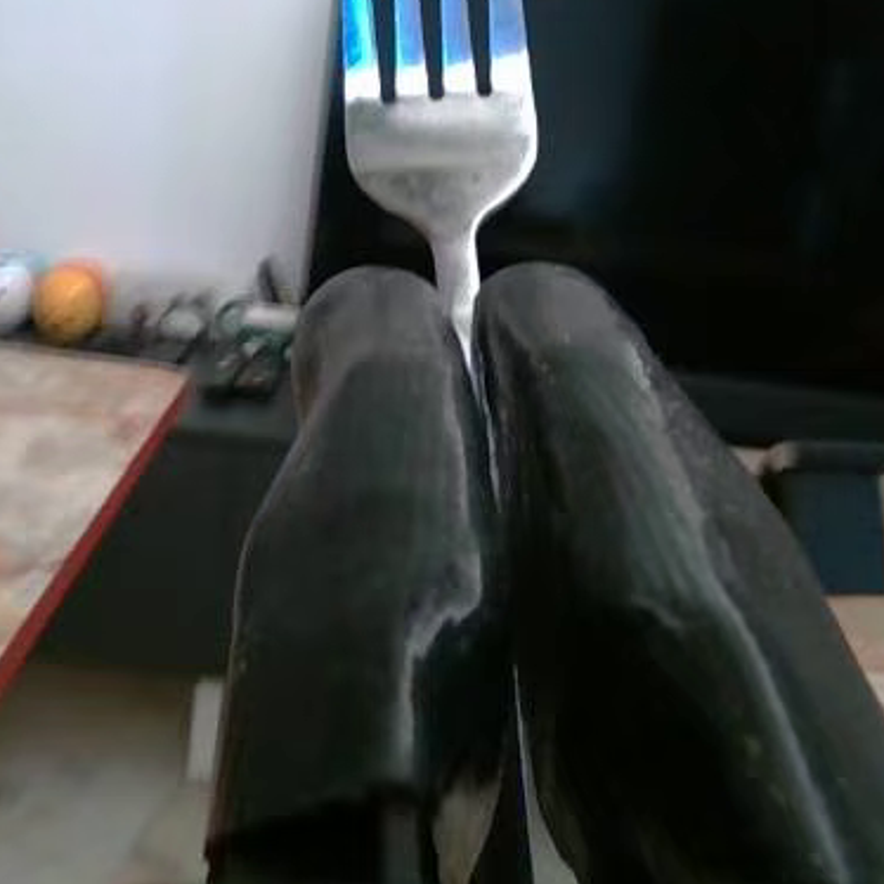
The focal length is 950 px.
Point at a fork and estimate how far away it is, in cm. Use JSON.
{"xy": [440, 159], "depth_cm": 11.8}
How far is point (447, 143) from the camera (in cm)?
11.8
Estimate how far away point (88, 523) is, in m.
0.509
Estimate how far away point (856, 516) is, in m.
0.524
